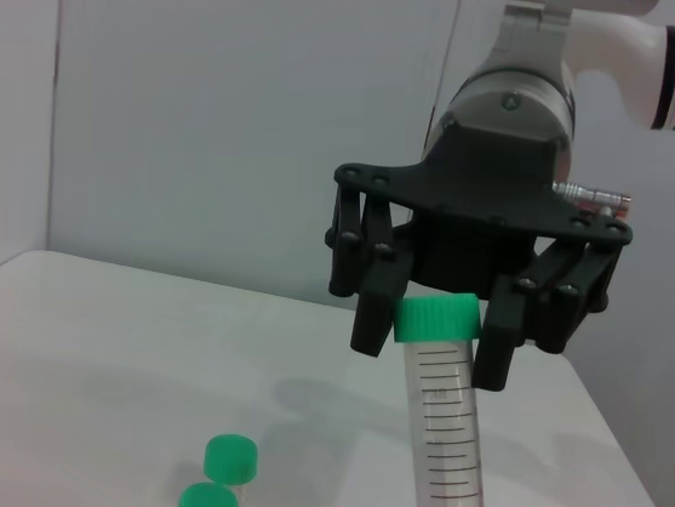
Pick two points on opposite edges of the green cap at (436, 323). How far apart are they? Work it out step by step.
Real size ~ 1.4 cm
Edges: (435, 296), (437, 341)
Size in the image = sqrt((437 - 435)**2 + (341 - 296)**2) = 45 px
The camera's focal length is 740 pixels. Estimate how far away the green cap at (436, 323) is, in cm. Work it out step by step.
Depth = focal length * real size / size in the image = 740 * 1.4 / 45 = 23.0 cm
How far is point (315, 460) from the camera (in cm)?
50.8
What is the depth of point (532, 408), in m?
0.646
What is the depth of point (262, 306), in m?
0.766
